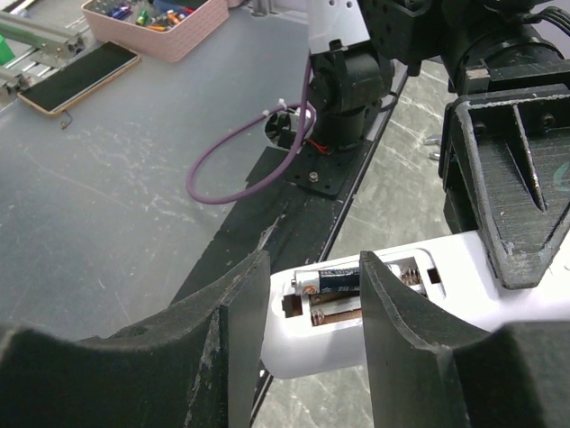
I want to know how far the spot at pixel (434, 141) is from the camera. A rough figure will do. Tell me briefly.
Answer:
It's roughly 52 cm from the lens.
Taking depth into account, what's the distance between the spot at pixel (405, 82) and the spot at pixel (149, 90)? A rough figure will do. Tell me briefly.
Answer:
They're about 39 cm apart.
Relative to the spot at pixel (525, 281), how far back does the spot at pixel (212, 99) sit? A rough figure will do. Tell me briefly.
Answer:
Something like 46 cm.
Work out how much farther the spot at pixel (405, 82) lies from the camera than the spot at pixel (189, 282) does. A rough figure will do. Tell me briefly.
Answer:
19 cm behind.
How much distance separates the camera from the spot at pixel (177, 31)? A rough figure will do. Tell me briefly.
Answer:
Estimated at 62 cm.
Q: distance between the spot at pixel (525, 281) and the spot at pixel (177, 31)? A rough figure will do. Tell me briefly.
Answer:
Straight line: 63 cm.
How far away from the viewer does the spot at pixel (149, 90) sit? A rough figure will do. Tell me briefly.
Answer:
The depth is 61 cm.
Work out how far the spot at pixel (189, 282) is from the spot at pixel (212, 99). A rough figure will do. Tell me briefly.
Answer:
The distance is about 29 cm.
